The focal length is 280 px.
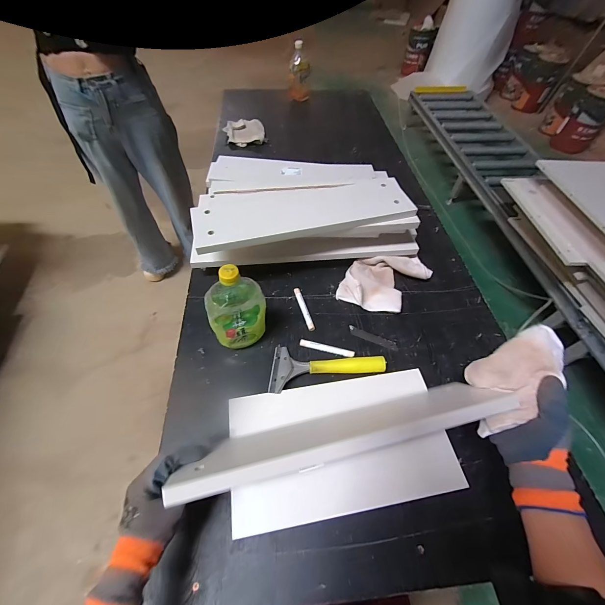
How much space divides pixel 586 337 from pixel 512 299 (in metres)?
0.561

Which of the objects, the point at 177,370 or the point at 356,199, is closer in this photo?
the point at 177,370

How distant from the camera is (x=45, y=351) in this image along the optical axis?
1.357 meters

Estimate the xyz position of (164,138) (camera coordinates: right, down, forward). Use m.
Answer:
(-0.546, -0.651, 1.126)

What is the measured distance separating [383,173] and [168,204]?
95.4 cm

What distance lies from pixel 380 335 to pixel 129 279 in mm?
1544

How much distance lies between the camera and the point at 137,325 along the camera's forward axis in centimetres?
150.5

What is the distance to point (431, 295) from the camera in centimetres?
65.8

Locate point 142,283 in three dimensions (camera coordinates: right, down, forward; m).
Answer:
(-0.901, -0.107, 1.605)

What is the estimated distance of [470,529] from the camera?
0.415m

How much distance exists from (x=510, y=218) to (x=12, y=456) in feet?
8.580

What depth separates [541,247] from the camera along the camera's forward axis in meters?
1.389

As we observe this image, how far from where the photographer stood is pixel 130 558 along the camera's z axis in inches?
11.58

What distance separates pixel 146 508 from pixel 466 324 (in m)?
0.634

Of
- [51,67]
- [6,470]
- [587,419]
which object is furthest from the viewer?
[587,419]

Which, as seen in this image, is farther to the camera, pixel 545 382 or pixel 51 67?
pixel 51 67

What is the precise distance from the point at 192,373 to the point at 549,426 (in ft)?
1.780

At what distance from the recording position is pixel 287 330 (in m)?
0.590

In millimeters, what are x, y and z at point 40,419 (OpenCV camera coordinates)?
(-1126, 503, 1224)

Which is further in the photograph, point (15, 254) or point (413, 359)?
point (15, 254)

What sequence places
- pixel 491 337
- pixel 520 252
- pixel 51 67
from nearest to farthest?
pixel 491 337 → pixel 51 67 → pixel 520 252

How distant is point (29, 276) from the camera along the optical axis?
1.582 m

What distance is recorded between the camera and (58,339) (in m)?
1.395
